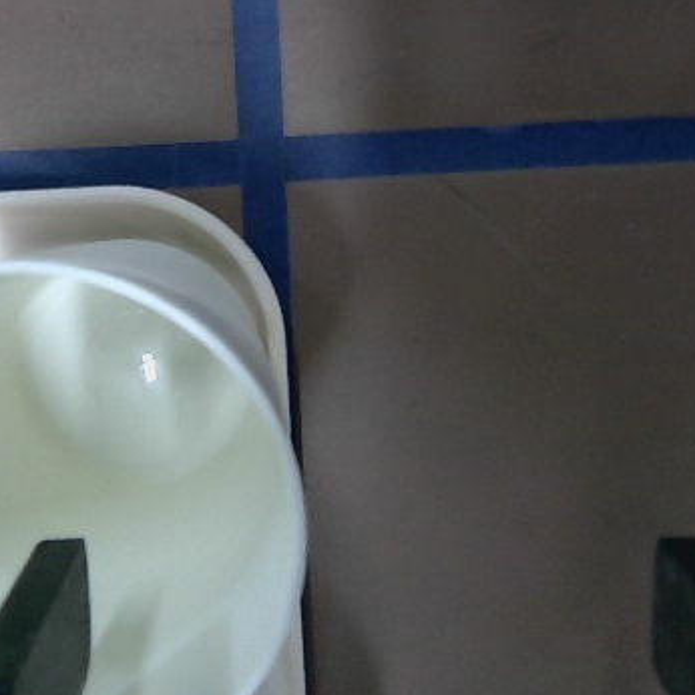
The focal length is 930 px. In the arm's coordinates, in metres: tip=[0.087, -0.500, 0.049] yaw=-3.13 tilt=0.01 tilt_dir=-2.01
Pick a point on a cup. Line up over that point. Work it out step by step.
Cup: pixel (73, 390)
Where the gripper would land: (362, 449)
Error right in the picture ≈ -0.065 m
Error up in the picture ≈ 0.016 m
Picture right, in the arm's axes = (cos(yaw), sin(yaw)) = (cos(-3.13), sin(-3.13)) = (-1.000, -0.012)
Picture up, in the arm's axes = (-sin(yaw), cos(yaw)) = (0.012, -1.000)
Move = error right × picture right + error up × picture up = -0.065 × (-1.000, -0.012) + 0.016 × (0.012, -1.000) = (0.065, -0.015) m
Goal = tip + move = (0.087, -0.500) + (0.065, -0.015) = (0.152, -0.515) m
Distance to move = √(0.065² + (-0.015)²) = 0.067 m
Lined up before the move (within 0.02 m)? 0.067 ≥ 0.02, so no
